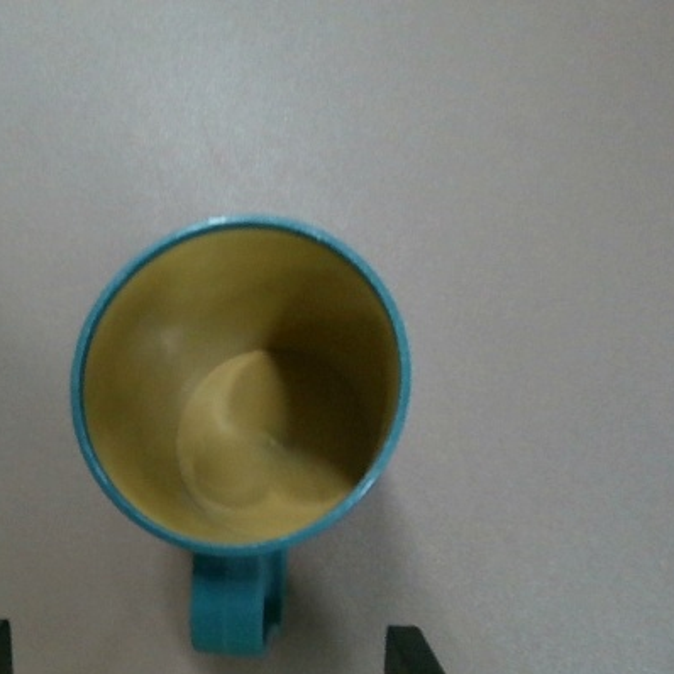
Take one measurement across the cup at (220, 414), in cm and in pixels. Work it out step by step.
Actual span: about 8.2 cm
Edge pixels: (146, 529), (335, 239)
Span in pixels = sqrt((335 - 146)^2 + (529 - 239)^2) = 346 px
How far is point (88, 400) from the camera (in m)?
0.168
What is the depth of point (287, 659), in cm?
22.8
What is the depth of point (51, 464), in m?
0.255
